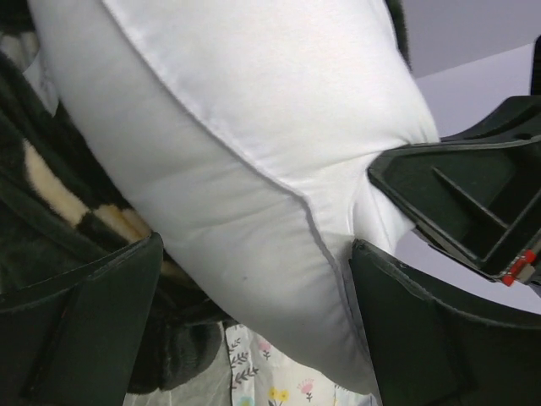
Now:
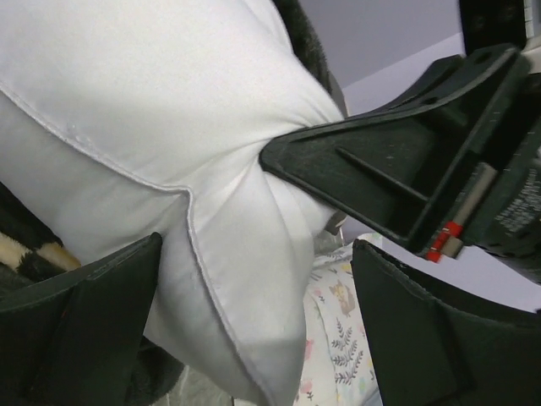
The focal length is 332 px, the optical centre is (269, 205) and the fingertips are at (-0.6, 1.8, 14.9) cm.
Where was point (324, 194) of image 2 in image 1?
[414, 209]
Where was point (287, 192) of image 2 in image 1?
[384, 203]
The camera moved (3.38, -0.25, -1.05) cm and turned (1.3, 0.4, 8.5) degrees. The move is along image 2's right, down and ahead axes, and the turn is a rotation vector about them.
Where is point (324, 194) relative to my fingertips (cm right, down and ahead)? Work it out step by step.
Same point in image 1: (414, 209)
Lens distortion: small
Corrected for the turn = (414, 209) rotated by (-1.3, -0.4, -8.5) degrees = (411, 195)
Shift in x = 411 - 324 = 87 px
Pixels from centre = 411 - 269 = 142 px
Depth = (focal length * move right - pixels from centre * move ahead) / shift = (332 * 3.38 - 142 * (-1.05)) / 87 = (1122.16 - (-149.1)) / 87 = 1271.26 / 87 = 14.6 cm
Right of the camera = (x - centre x) * depth / focal length = (324 - 269) * 14.6 / 332 = 2.4 cm
Down from the camera = (y - centre y) * depth / focal length = (194 - 205) * 14.6 / 332 = -0.5 cm
Offset = (right, down, depth) - fingertips = (2.4, -0.5, 14.6) - (-0.6, 1.8, 14.9) = (3.0, -2.3, -0.3) cm
Would closing now pinch that exact spot? no
